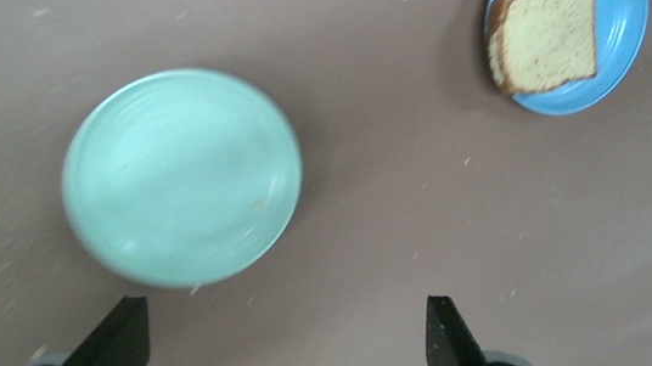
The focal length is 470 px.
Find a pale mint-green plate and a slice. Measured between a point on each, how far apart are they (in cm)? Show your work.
Pale mint-green plate: pixel (181, 186), depth ≈ 43.2 cm
Slice: pixel (540, 22), depth ≈ 45.9 cm
Gap in the image plane ≈ 37.7 cm
Depth gap = 45.9 - 43.2 = 2.7 cm
Total distance = √(gap in the image plane² + depth gap²) = √(37.7² + 2.7²) = 37.8 cm
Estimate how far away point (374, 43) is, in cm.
45.7
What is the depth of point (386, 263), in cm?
51.6
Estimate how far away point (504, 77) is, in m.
0.457
